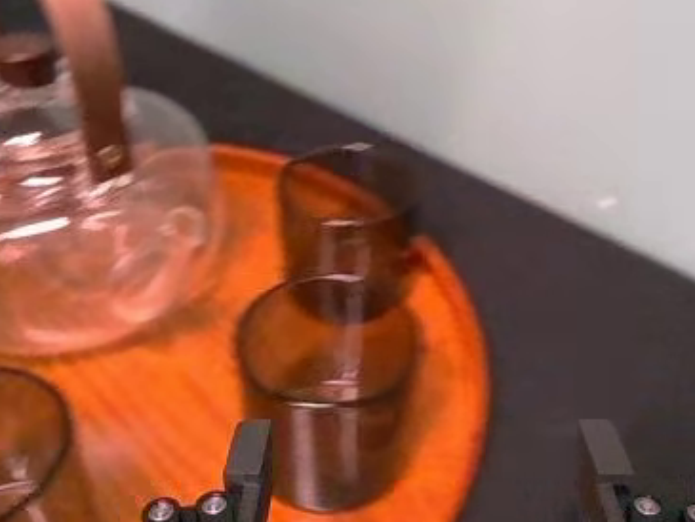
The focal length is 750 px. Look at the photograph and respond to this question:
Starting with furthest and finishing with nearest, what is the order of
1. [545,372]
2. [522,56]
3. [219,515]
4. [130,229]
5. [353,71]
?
1. [353,71]
2. [522,56]
3. [545,372]
4. [130,229]
5. [219,515]

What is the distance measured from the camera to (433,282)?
0.375 metres

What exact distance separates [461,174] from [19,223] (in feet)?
0.879

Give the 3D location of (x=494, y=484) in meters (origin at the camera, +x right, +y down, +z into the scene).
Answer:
(0.057, 0.086, 0.292)

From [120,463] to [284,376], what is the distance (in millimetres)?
70

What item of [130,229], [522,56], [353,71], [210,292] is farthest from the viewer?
[353,71]

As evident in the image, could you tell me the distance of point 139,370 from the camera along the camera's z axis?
1.093 feet

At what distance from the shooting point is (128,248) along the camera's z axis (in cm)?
30.8

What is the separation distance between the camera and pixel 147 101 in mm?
356

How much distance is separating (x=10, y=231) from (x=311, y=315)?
12.2 centimetres

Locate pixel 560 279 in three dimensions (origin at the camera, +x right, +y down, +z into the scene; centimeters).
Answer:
(11.3, 0.9, 39.1)

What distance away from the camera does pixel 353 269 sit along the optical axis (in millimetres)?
341

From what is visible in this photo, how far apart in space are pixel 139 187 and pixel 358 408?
0.129 m

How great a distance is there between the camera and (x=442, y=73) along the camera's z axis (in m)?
0.478

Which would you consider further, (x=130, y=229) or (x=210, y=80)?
(x=210, y=80)

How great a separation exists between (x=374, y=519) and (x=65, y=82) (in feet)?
0.700

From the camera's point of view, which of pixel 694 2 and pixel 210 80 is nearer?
pixel 694 2

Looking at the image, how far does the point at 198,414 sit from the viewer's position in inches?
12.41

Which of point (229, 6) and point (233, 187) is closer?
point (233, 187)

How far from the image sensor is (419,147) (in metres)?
0.520

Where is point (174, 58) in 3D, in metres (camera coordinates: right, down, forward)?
(-0.140, -0.165, 0.608)

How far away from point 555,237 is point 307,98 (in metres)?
0.226

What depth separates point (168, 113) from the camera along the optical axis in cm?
35.7
